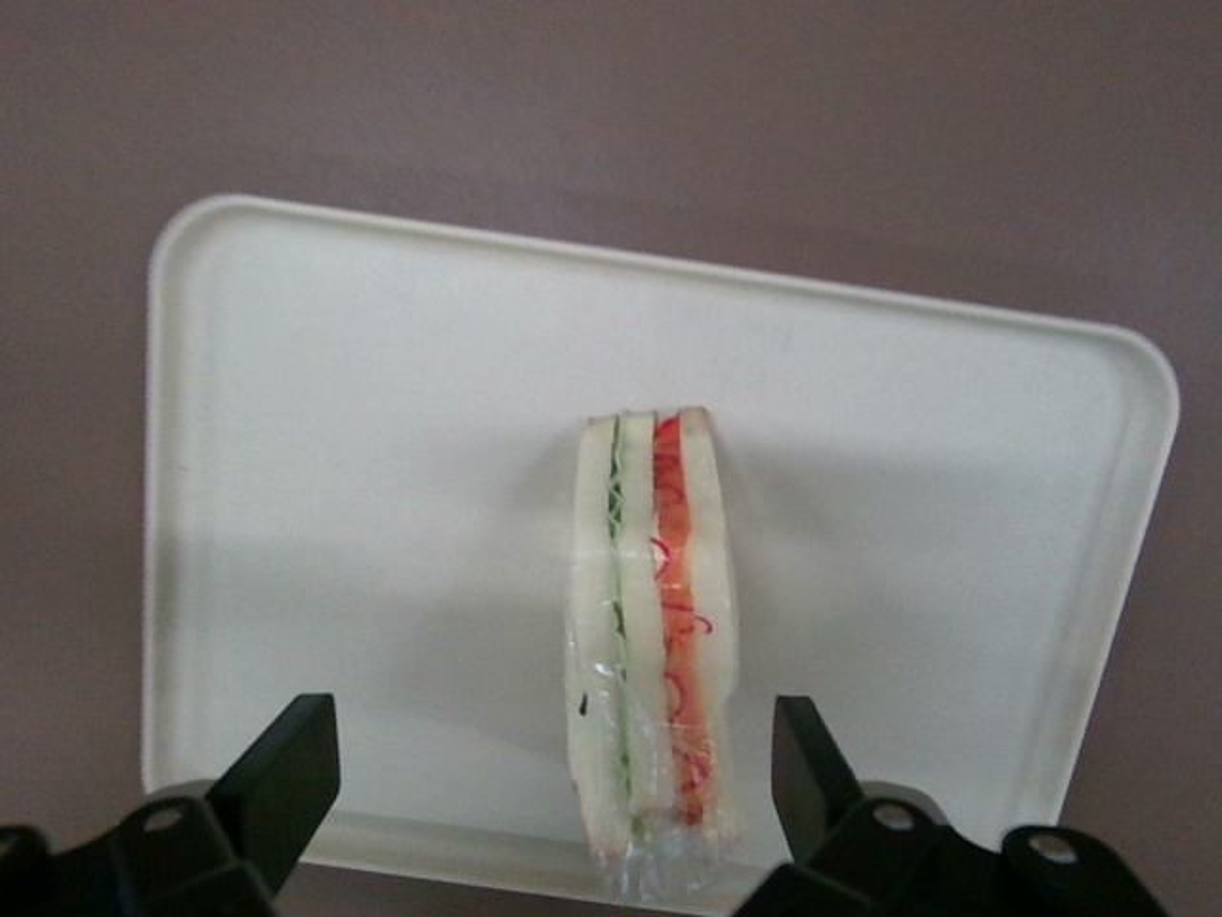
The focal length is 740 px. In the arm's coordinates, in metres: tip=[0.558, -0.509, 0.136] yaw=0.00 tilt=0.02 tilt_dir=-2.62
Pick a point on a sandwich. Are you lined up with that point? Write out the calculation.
Sandwich: at (650, 652)
Where the gripper would land: (577, 608)
Gap right in the picture ≈ 0.021 m
Gap up in the picture ≈ -0.010 m
Picture right, in the arm's axes = (cos(yaw), sin(yaw)) = (cos(0.00), sin(0.00)) = (1.000, 0.000)
Picture up, in the arm's axes = (-sin(yaw), cos(yaw)) = (0.000, 1.000)
Move = gap right × picture right + gap up × picture up = 0.021 × (1.000, 0.000) + (-0.010) × (0.000, 1.000) = (0.021, -0.010) m
New position = tip + move = (0.558, -0.509) + (0.021, -0.010) = (0.579, -0.519) m
Length of the move = √(0.021² + (-0.010)²) = 0.023 m
Lined up (within 0.02 m)? 0.023 ≥ 0.02, so no
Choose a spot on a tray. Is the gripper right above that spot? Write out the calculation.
Tray: at (344, 497)
Where the gripper would land: (577, 608)
Gap right in the picture ≈ -0.094 m
Gap up in the picture ≈ 0.020 m
Picture right, in the arm's axes = (cos(yaw), sin(yaw)) = (cos(0.00), sin(0.00)) = (1.000, 0.000)
Picture up, in the arm's axes = (-sin(yaw), cos(yaw)) = (0.000, 1.000)
Move = gap right × picture right + gap up × picture up = -0.094 × (1.000, 0.000) + 0.020 × (0.000, 1.000) = (-0.094, 0.020) m
New position = tip + move = (0.558, -0.509) + (-0.094, 0.020) = (0.464, -0.489) m
Length of the move = √((-0.094)² + 0.020²) = 0.096 m
Lined up (within 0.02 m)? 0.096 ≥ 0.02, so no
